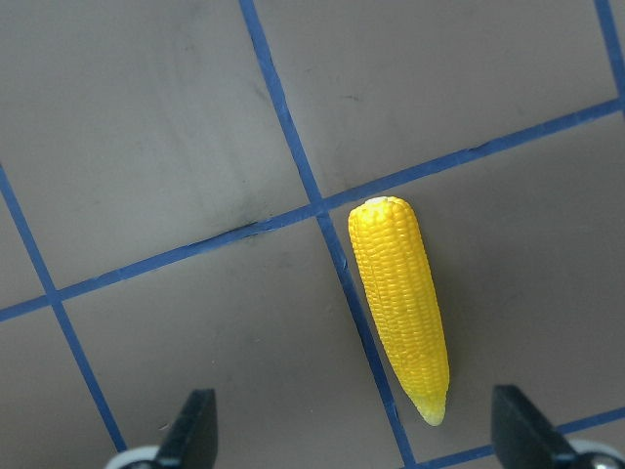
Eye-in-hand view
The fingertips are 8.1 inches off the table.
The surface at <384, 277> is 1.7 inches above the table.
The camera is 14.0 inches above the table.
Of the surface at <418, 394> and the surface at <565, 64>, the surface at <418, 394> is higher.
